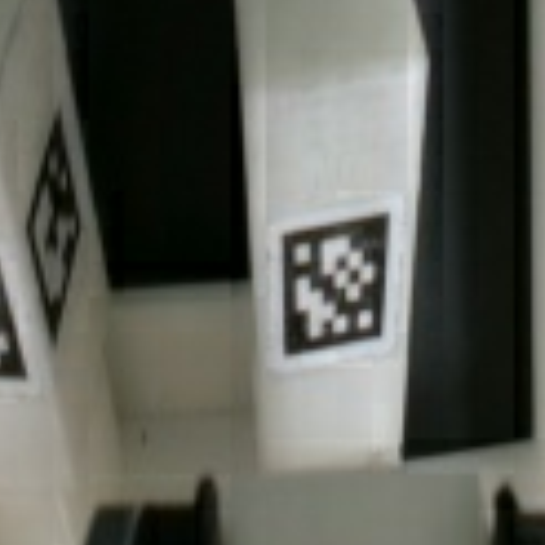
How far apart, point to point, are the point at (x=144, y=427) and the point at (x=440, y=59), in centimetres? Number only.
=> 8
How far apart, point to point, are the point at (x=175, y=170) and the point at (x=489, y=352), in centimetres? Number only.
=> 9
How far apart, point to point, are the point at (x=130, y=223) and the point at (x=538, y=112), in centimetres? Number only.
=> 10
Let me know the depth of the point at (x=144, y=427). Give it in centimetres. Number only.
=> 13
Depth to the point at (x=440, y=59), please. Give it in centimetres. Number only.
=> 16
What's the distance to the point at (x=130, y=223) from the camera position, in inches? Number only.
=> 7
